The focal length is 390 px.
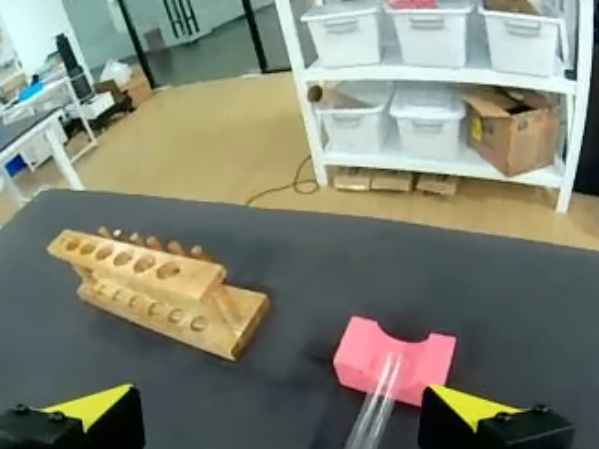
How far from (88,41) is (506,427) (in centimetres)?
544.7

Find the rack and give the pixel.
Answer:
(154, 288)

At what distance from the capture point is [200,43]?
11.946 ft

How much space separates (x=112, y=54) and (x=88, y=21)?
1.956 feet

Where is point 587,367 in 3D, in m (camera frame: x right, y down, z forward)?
(0.237, 0.111, 0.237)

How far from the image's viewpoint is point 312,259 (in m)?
0.40

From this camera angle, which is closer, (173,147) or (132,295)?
(132,295)

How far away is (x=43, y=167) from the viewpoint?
11.003ft

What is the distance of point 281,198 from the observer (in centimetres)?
190.3

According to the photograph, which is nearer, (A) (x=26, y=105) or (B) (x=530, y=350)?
(B) (x=530, y=350)

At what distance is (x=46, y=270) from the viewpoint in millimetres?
486

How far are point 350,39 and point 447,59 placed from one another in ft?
1.22

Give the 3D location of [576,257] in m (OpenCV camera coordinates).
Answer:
(0.285, 0.028, 0.325)

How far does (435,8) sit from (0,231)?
56.11 inches

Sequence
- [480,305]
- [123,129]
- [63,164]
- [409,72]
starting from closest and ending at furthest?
[480,305] → [409,72] → [63,164] → [123,129]

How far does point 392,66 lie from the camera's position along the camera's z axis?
1355mm

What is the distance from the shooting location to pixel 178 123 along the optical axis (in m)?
3.07

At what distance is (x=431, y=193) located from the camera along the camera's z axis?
66.31 inches
